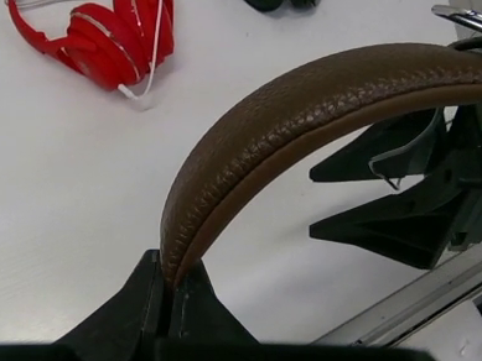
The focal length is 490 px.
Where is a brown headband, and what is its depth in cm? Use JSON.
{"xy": [341, 93], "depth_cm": 10.1}
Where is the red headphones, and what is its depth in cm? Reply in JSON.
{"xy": [110, 45], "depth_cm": 45.9}
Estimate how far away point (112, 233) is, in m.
0.470
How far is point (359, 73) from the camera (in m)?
0.101
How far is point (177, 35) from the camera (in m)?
0.565
